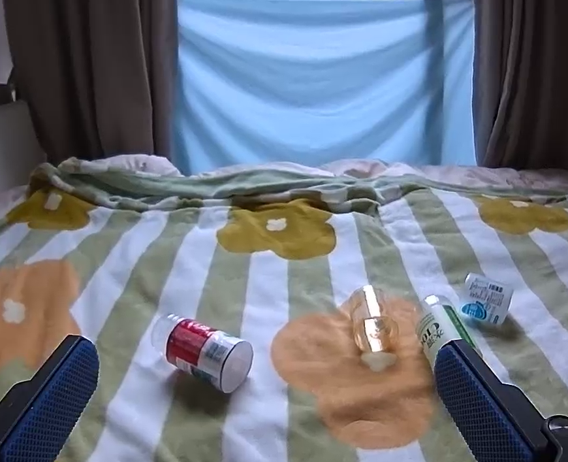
Out of the point at (315, 14) and the point at (369, 389), closest to the camera is the point at (369, 389).
The extra depth of the point at (426, 4) over the point at (174, 338) is 28.2 inches.
The camera is separated from the point at (50, 300) by 22.0 inches.
Seen from the camera, the point at (501, 393) lies at a depth of 3.2 inches.
The actual distance between the point at (50, 300) and the point at (555, 57) is close to 61.0 inches.
From the lens, the point at (555, 57) is about 41.1 inches away.
